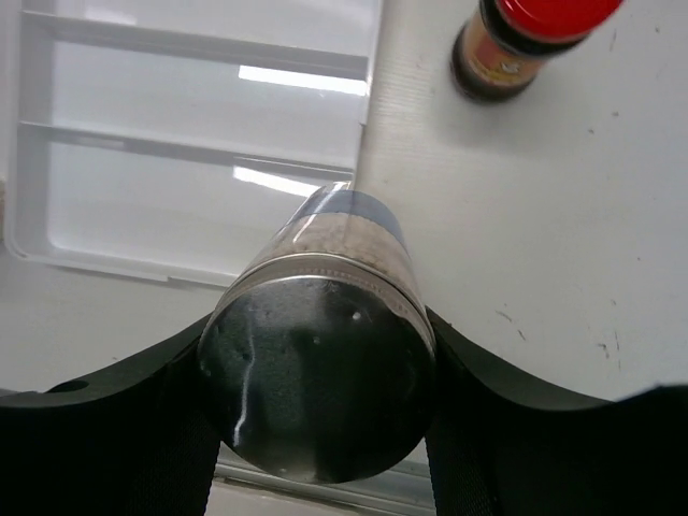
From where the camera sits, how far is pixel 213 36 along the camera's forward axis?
1.096 feet

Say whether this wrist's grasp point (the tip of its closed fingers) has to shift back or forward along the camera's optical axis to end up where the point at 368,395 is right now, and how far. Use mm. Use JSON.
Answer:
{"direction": "back", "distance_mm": 57}

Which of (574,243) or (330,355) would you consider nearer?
(330,355)

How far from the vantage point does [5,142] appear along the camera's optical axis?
0.363 meters

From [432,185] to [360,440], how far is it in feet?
0.909

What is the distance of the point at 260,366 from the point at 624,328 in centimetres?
35.5

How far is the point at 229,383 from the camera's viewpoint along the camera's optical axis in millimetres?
94

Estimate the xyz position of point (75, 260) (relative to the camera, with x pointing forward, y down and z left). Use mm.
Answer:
(362, -3, 233)

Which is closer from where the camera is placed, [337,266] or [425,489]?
[337,266]

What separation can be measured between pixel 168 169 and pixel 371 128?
0.566 feet

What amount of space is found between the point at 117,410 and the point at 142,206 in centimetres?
32.6

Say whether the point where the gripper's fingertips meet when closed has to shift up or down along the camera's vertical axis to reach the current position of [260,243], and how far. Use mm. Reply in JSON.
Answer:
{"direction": "up", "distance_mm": 34}

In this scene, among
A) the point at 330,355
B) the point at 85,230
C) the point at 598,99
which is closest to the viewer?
the point at 330,355

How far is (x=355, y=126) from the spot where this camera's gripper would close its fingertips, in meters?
0.228

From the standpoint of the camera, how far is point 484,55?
26.3 centimetres

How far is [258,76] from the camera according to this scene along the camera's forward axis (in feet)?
1.105

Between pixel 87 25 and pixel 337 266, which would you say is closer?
pixel 337 266

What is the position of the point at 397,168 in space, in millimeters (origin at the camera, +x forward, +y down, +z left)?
(343, -78, -43)

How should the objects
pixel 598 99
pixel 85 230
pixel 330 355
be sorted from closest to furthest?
pixel 330 355 → pixel 598 99 → pixel 85 230

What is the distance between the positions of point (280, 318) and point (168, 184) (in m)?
0.305

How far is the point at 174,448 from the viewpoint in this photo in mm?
91

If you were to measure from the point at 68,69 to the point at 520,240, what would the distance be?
39.9 cm

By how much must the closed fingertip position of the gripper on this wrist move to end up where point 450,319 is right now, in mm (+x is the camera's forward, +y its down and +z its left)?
(204, 30, -96)

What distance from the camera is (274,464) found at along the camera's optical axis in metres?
0.097

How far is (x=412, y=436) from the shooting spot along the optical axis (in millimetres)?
97

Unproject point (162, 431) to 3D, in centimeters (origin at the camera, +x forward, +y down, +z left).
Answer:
(8.5, 3.4, 3.7)

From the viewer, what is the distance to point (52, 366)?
384 mm
